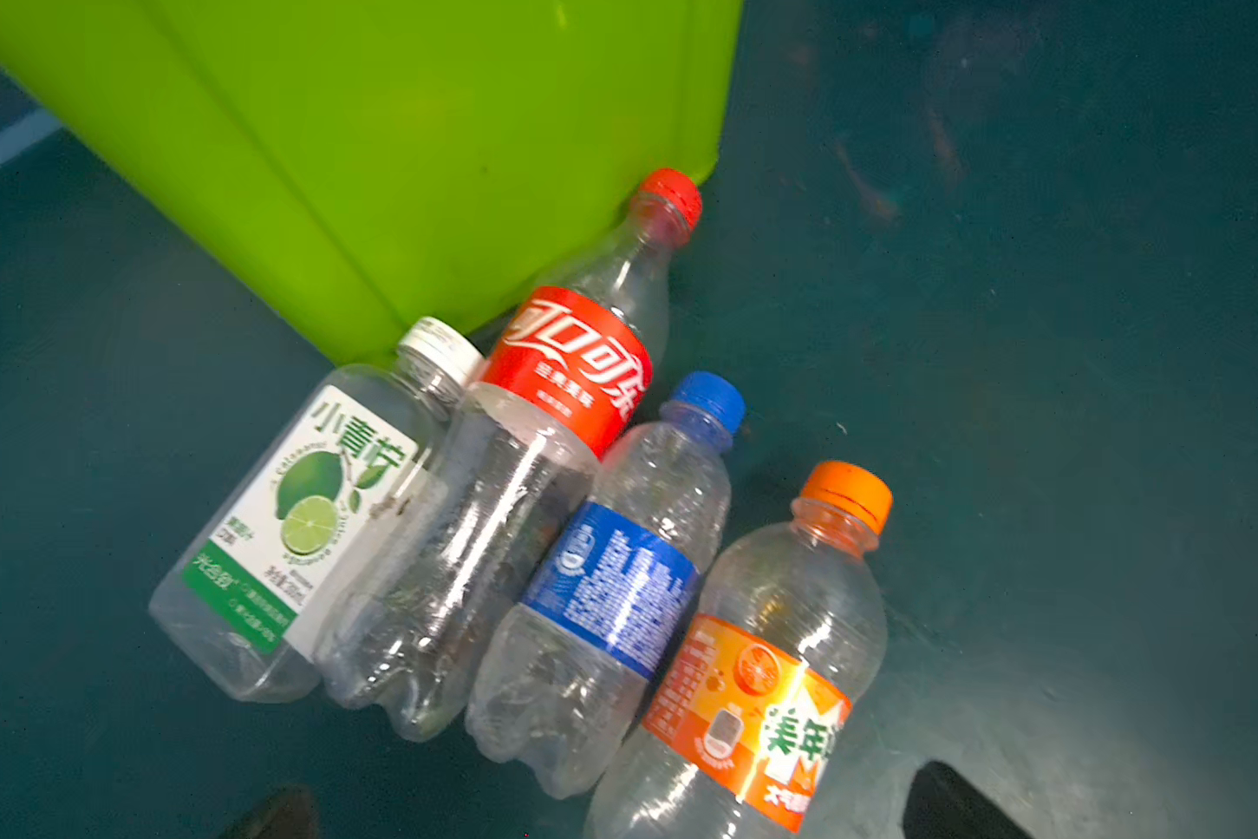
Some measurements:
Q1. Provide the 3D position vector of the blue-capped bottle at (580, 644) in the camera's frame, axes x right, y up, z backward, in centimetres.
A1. (-0.8, -5.7, -18.8)

